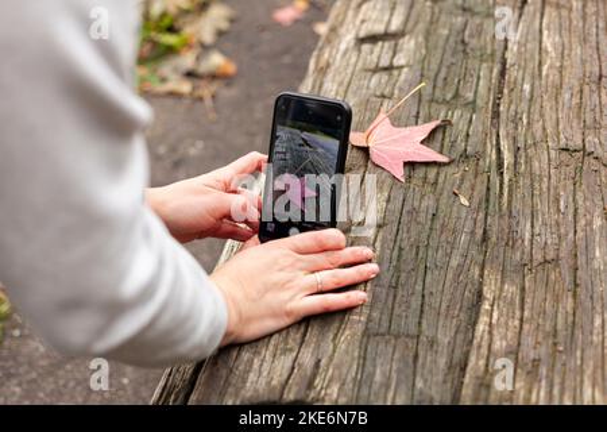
Say the depth of the smartphone. Answer: About 1.17 m
How big is the smartphone along its longest side? Answer: About 0.14 m
Distance between the smartphone at (304,165) and the fallen leaf at (398,142) please Answer: About 0.14 m
Determine whether the smartphone is wider than 0.2 m. Answer: No
